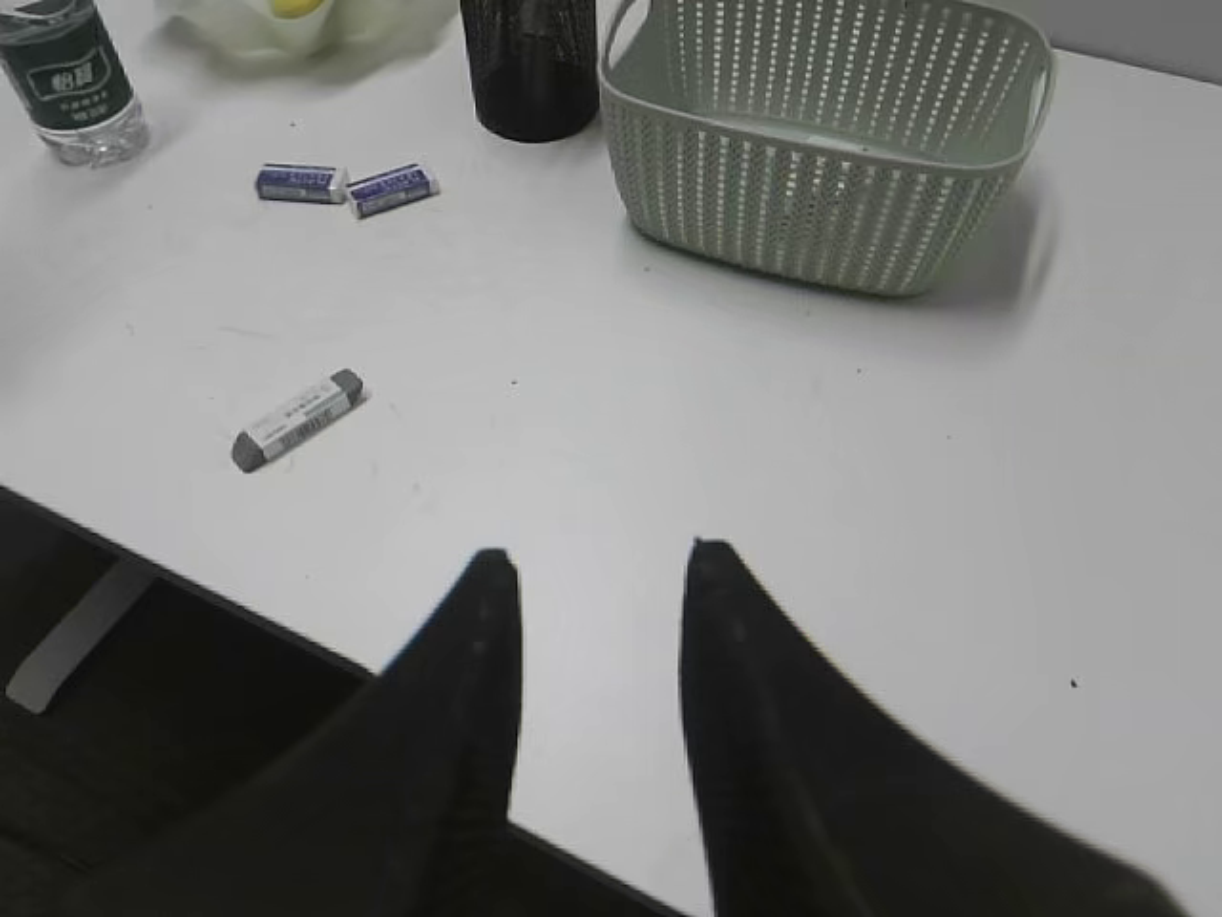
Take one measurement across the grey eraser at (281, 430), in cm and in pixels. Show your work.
Physical span ≈ 6.6 cm
Edges: (233, 462), (361, 378)
Apparent span = √((361 - 233)² + (462 - 378)²) = 153 px
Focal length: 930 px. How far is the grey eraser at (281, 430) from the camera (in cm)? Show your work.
Depth = focal length × physical span / apparent span = 930 × 6.6 / 153 = 40.1 cm
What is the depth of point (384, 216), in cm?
51.7
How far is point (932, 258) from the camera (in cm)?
44.1
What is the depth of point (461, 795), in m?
0.076
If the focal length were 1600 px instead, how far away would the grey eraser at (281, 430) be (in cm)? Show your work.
Depth = focal length × physical span / apparent span = 1600 × 6.6 / 153 = 69.0 cm
